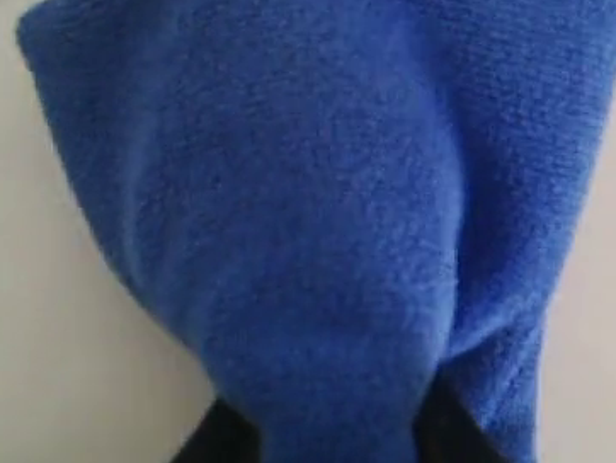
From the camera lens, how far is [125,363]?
13.6 cm

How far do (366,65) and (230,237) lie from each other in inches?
1.05

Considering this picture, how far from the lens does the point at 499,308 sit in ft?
0.364

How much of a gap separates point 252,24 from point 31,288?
6.1 centimetres

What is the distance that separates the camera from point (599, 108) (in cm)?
11.0

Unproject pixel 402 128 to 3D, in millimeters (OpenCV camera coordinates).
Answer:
(12, -13, 102)

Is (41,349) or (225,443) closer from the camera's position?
(225,443)

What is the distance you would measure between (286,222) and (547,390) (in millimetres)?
70

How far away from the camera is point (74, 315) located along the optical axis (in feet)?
0.446

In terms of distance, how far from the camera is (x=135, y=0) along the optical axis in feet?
0.352

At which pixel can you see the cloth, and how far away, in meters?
[312,167], 0.100 meters

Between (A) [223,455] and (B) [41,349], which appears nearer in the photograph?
(A) [223,455]

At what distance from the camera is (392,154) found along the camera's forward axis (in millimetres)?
101

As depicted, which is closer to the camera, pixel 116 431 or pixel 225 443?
pixel 225 443

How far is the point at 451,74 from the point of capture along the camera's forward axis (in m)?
0.105

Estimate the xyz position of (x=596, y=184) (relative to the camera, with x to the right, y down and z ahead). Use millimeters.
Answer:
(52, -8, 149)

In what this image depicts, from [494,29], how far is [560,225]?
0.028 metres

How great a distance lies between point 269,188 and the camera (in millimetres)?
100
